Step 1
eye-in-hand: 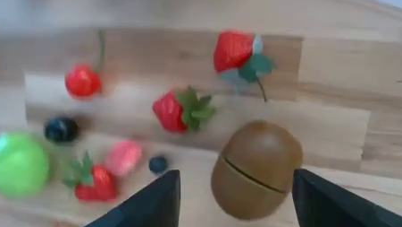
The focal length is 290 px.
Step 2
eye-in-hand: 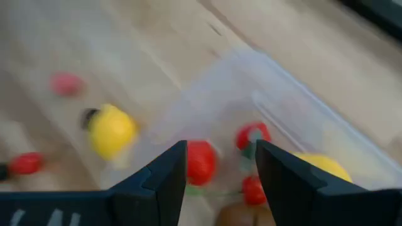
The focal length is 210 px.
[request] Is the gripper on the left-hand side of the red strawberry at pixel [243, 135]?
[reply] yes
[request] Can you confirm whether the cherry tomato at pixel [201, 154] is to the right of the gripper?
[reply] no
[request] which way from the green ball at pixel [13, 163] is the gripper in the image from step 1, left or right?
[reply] right
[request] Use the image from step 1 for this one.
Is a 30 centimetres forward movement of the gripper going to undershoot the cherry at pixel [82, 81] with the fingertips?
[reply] no
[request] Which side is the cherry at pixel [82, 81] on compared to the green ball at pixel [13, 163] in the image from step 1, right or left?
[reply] right
